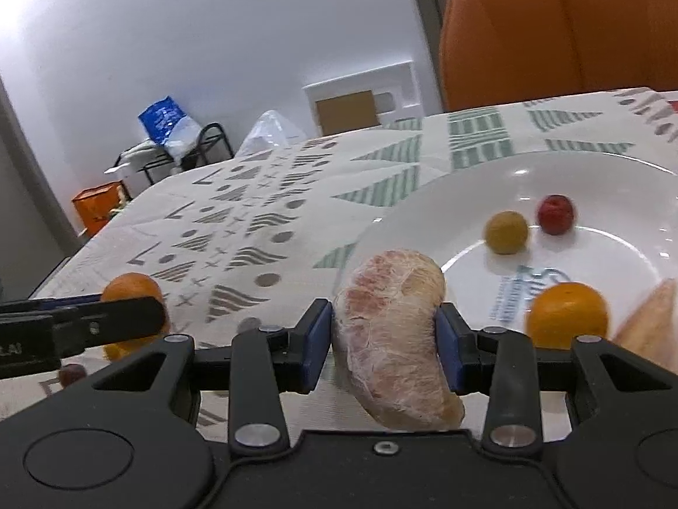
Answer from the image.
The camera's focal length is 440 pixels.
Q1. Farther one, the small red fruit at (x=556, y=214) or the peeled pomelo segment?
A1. That would be the small red fruit.

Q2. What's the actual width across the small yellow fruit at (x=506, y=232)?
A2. Looks like 2.8 cm.

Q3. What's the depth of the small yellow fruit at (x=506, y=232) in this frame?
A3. Somewhere near 25.0 cm.

